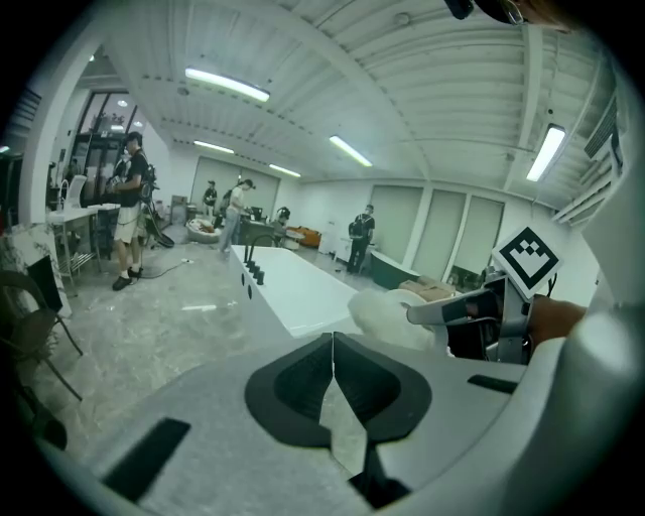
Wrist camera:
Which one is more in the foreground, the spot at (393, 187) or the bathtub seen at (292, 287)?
bathtub seen at (292, 287)

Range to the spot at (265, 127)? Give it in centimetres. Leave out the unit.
270.3

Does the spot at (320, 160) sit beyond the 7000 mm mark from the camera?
Nope.

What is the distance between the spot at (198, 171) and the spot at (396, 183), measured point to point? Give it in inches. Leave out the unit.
267.7

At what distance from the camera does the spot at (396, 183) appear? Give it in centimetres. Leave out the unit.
369.6

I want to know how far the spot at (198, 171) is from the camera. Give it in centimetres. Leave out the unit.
418.6

